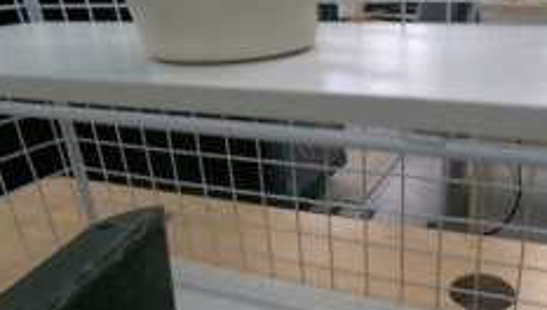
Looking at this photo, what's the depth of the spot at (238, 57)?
7.4in.

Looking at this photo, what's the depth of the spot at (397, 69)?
6.5in.

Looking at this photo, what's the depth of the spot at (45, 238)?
21.5in.

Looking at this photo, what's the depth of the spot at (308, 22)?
7.7in.

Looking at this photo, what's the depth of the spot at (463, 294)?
14.1in.

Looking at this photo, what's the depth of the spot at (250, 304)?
14.2in.

